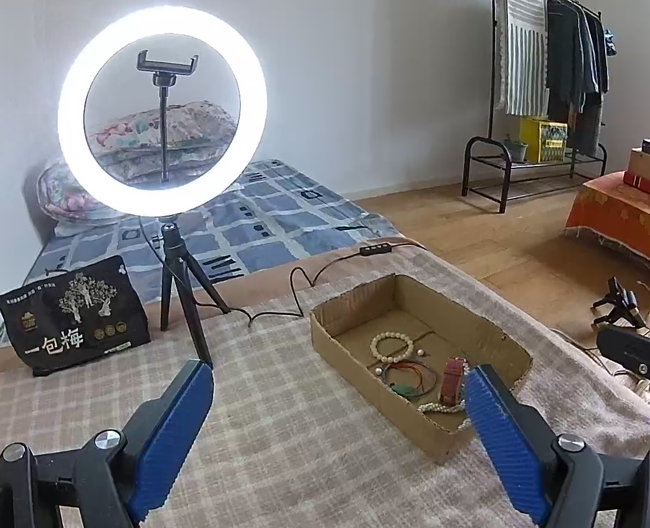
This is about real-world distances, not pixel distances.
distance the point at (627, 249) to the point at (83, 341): 1.93 meters.
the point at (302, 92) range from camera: 1.63 meters.
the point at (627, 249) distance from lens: 1.23 meters.
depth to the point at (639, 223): 1.13 meters.
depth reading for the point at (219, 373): 0.46 meters.
